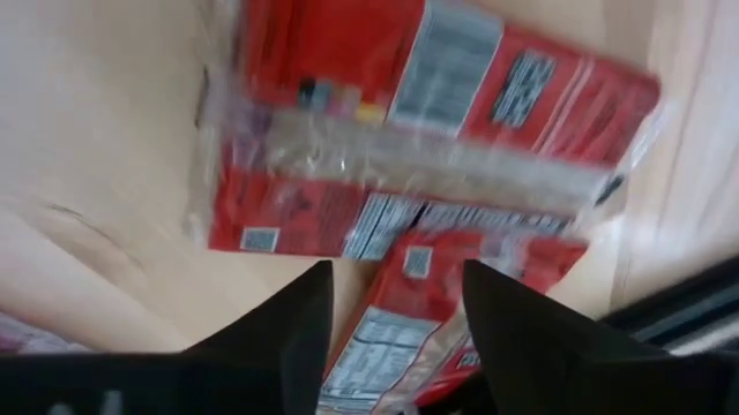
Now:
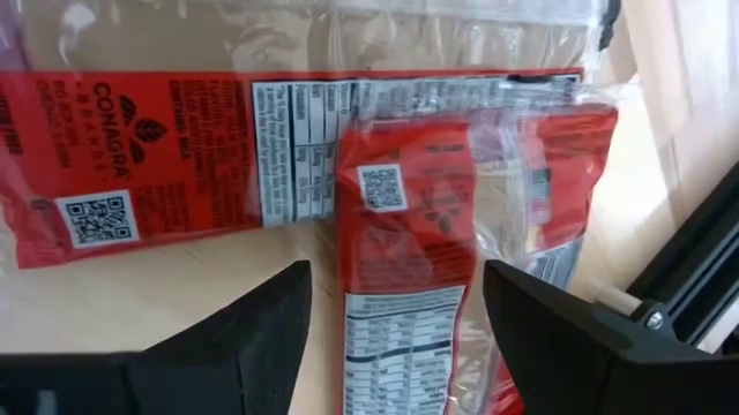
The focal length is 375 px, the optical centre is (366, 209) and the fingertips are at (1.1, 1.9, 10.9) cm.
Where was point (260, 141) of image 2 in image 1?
[360, 220]
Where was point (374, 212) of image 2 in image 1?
[407, 273]
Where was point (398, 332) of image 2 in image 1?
[390, 333]
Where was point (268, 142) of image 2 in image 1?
[364, 221]
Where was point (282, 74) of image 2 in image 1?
[388, 192]
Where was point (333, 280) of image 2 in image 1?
[364, 294]
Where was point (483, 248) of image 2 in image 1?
[460, 307]
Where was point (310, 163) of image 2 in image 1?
[381, 235]
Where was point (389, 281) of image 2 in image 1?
[397, 307]
